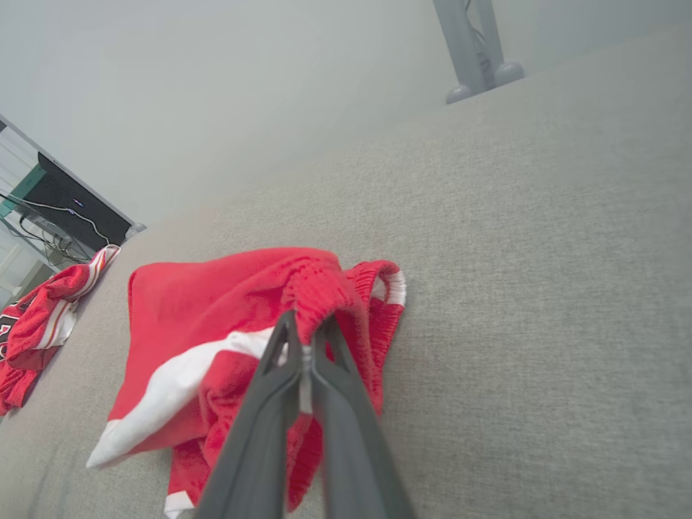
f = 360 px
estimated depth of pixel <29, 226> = 1292 mm
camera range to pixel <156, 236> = 514 mm
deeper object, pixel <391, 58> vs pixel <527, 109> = pixel <391, 58>
